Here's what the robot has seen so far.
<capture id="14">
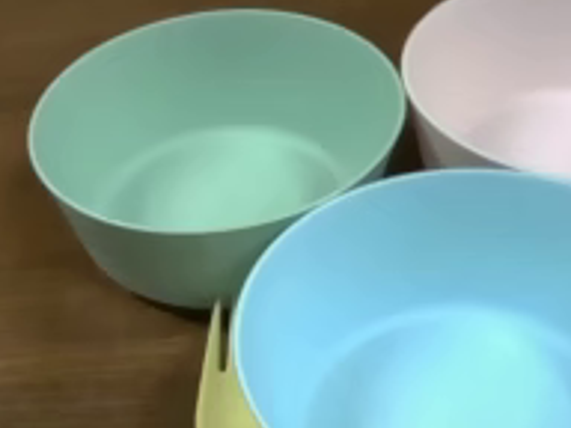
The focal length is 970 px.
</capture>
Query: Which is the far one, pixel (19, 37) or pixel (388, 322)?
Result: pixel (19, 37)
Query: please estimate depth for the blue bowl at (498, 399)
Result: 0.276 m
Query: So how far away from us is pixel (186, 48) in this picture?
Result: 0.359 m
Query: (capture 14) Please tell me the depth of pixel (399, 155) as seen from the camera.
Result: 0.358 m
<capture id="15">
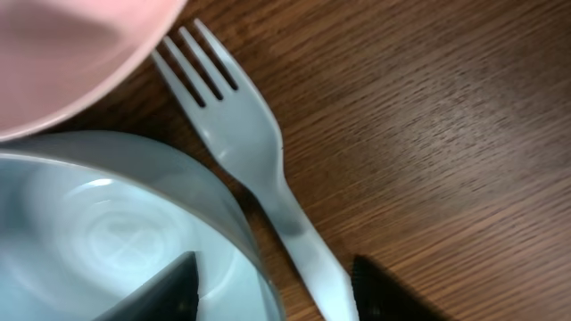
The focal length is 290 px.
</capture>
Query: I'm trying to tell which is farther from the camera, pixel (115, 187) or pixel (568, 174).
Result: pixel (568, 174)
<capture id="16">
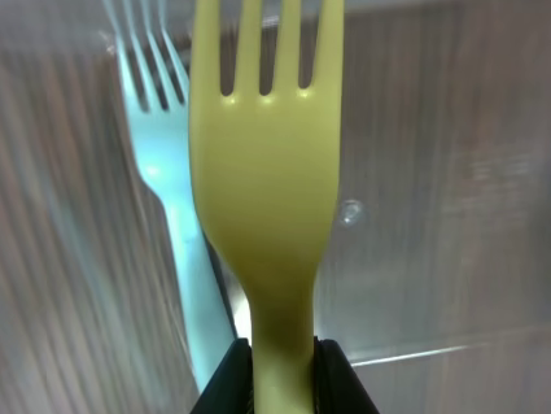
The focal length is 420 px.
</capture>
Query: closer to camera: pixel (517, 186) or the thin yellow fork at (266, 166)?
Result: the thin yellow fork at (266, 166)
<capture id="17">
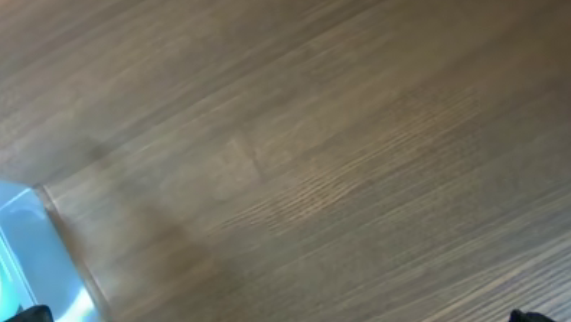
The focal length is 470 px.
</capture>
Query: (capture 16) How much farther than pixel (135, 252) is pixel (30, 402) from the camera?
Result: 0.029 m
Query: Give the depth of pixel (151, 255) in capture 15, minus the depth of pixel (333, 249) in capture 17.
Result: -0.280 m
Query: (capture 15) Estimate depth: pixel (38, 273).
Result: 0.116 m
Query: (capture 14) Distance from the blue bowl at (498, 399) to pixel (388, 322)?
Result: 0.039 m
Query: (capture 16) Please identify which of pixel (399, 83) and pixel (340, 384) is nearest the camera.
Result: pixel (340, 384)
